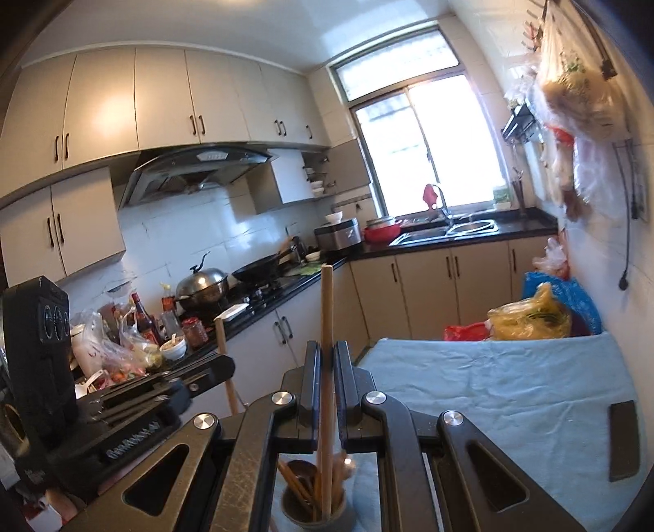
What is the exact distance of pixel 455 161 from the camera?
163.2cm

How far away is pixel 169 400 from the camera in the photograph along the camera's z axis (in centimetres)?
10.2

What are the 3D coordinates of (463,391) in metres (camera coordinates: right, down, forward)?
(0.287, 0.220, 0.419)

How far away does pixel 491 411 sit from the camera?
33.7cm

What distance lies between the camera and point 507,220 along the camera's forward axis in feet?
4.335

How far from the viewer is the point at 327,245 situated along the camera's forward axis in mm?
1796

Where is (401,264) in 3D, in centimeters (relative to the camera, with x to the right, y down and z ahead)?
(51.0, -12.1, 156.7)

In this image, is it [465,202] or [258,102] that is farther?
[465,202]

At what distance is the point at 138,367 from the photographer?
2.364 feet

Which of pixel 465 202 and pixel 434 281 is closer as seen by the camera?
pixel 434 281

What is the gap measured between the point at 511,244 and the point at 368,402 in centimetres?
149.2

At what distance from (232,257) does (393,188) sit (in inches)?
57.98

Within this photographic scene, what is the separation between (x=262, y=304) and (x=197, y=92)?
1.316 meters

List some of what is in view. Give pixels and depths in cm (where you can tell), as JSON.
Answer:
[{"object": "metal utensil cup", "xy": [313, 512]}, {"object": "blue cloth", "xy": [511, 393], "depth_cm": 35.0}, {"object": "dark flat slab", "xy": [623, 440]}, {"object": "thicker wooden handle", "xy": [327, 327], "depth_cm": 11.7}]

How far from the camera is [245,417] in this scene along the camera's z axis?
6.7 cm

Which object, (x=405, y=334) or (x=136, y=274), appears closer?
(x=136, y=274)

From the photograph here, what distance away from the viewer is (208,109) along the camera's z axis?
109.1 centimetres

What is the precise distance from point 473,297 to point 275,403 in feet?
5.231
